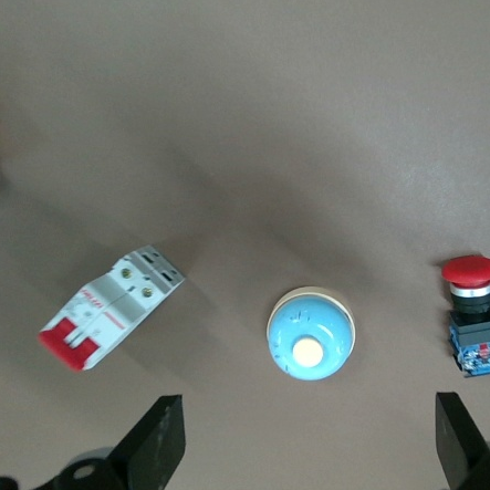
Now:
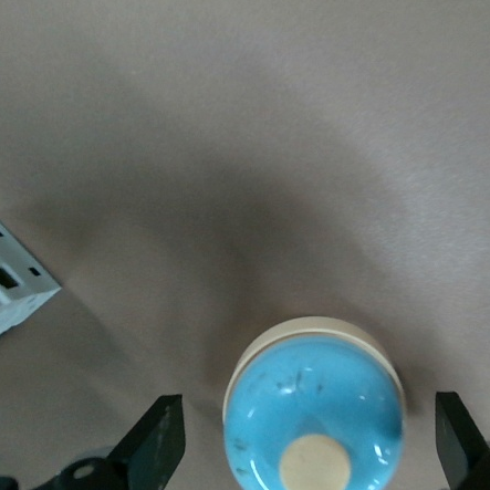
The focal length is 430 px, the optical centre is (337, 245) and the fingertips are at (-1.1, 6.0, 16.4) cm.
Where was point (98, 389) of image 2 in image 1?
[206, 325]
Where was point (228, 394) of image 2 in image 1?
[269, 323]
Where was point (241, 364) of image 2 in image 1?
[275, 309]
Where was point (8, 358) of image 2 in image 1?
[162, 314]
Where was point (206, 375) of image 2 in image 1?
[258, 315]
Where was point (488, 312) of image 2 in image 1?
[396, 279]
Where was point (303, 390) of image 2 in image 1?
[302, 320]
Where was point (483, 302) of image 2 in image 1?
[394, 275]
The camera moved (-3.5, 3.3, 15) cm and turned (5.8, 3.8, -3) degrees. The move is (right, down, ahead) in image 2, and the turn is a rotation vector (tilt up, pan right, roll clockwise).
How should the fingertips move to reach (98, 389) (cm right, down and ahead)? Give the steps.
In image 1: (206, 325)
Lens distortion: small
Without the rotation = (206, 325) rotated by (-5.8, -3.8, 3) degrees = (165, 365)
Parallax in x = 165 − 98 = 67 px
Pixels from centre = 165 − 337 = -172 px
Depth = (focal length × move right − pixels from centre × move ahead) ÷ parallax = (430 × (-3.5) − (-172) × 15) ÷ 67 = (-1505 − (-2580)) ÷ 67 = 1075 ÷ 67 = 16.0 cm
Right of the camera ≈ -9.0 cm
Down from the camera ≈ 5.5 cm
Offset = (right, down, depth) − fingertips = (-9.0, 5.5, 16.0) − (-1.1, 6.0, 16.4) = (-7.9, -0.5, -0.4) cm
Is that point where the fingertips would close? no
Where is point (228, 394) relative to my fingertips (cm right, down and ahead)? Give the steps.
In image 1: (269, 323)
Lens distortion: small
Without the rotation = (269, 323) rotated by (-5.8, -3.8, 3) degrees = (232, 366)
Parallax in y = 366 − 394 = -28 px
Pixels from centre = 366 − 245 = 121 px
Depth = (focal length × move down − pixels from centre × move ahead) ÷ parallax = (430 × 3.3 − 121 × 15) ÷ (-28) = (1419 − 1815) ÷ (-28) = -396 ÷ (-28) = 14.1 cm
Right of the camera = (x − centre x) × depth ÷ focal length = (228 − 337) × 14.1 ÷ 430 = -3.6 cm
Down from the camera = (y − centre y) × depth ÷ focal length = (394 − 245) × 14.1 ÷ 430 = 4.9 cm
Offset = (right, down, depth) − fingertips = (-3.6, 4.9, 14.1) − (-1.1, 6.0, 16.4) = (-2.5, -1.1, -2.3) cm
Is that point where the fingertips would close? maybe
